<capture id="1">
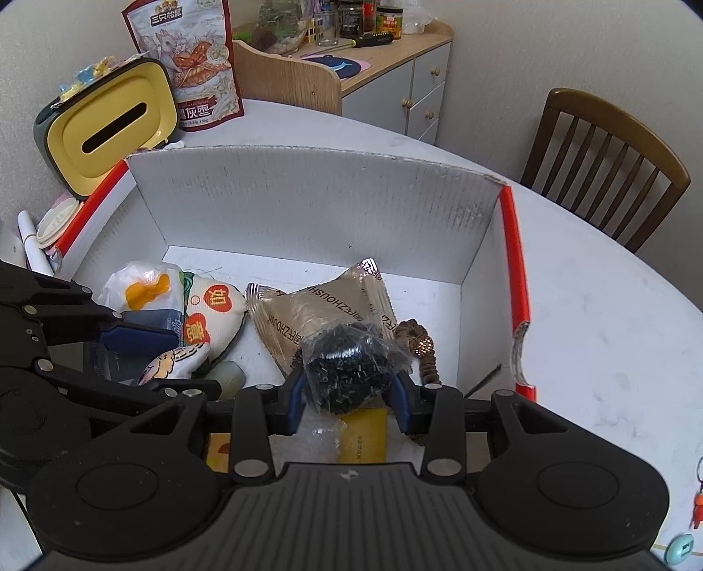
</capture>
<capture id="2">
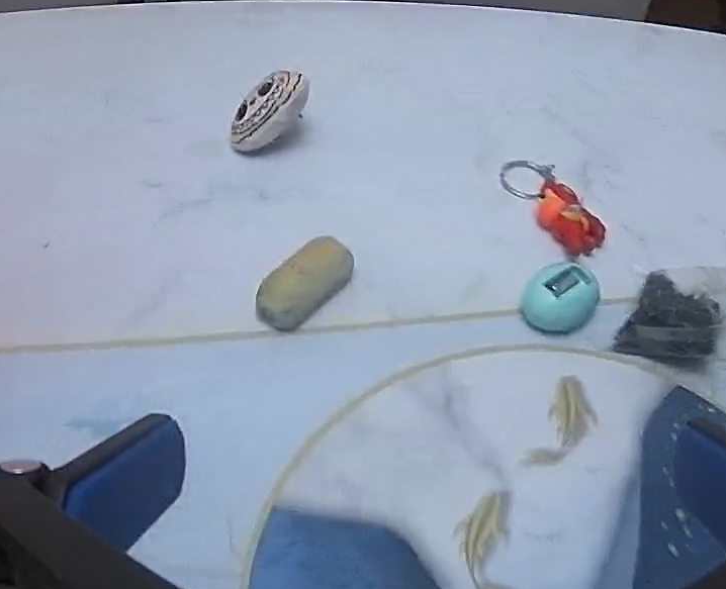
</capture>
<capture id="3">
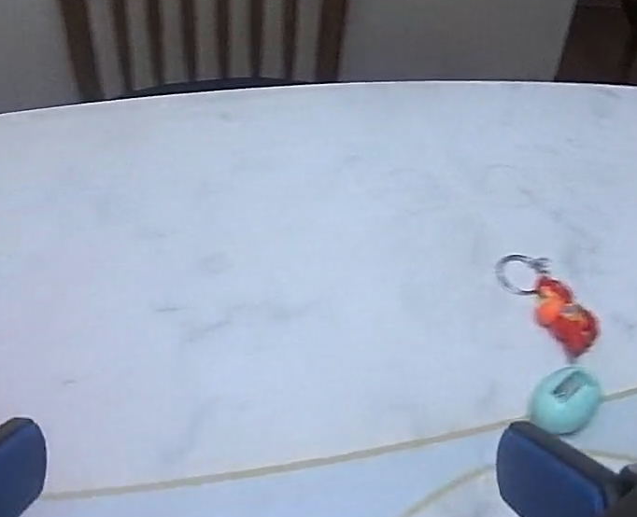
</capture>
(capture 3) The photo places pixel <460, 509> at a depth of 0.308 metres.
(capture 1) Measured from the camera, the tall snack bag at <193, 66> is 0.331 metres away.
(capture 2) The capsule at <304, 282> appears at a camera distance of 0.341 metres.
